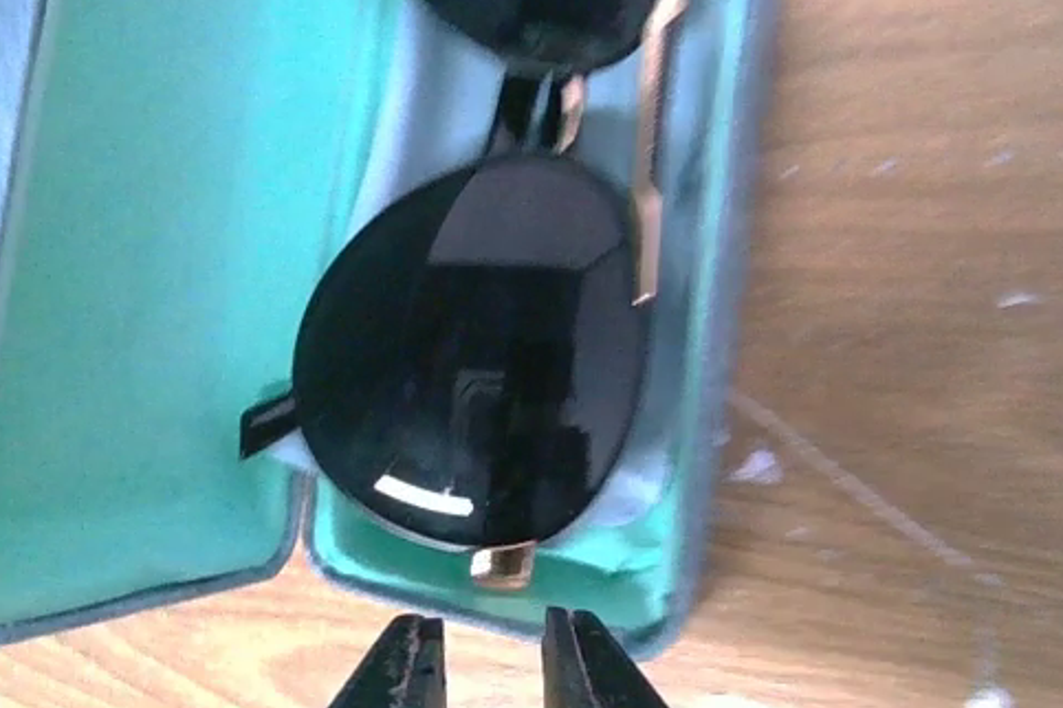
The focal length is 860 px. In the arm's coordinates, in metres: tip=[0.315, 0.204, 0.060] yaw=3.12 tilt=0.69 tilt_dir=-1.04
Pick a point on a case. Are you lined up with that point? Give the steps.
Case: pixel (190, 75)
Spot straight below the gripper: (612, 600)
Offset right in the picture ≈ -0.045 m
Offset up in the picture ≈ 0.076 m
Picture right, in the arm's axes = (cos(yaw), sin(yaw)) = (cos(3.12), sin(3.12)) = (-1.000, 0.022)
Picture up, in the arm's axes = (-sin(yaw), cos(yaw)) = (-0.022, -1.000)
Move = offset right × picture right + offset up × picture up = -0.045 × (-1.000, 0.022) + 0.076 × (-0.022, -1.000) = (0.043, -0.077) m
Target = tip + move = (0.315, 0.204) + (0.043, -0.077) = (0.358, 0.127) m
Length of the move = √(0.043² + (-0.077)²) = 0.088 m
Lined up (within 0.02 m)? 0.088 ≥ 0.02, so no
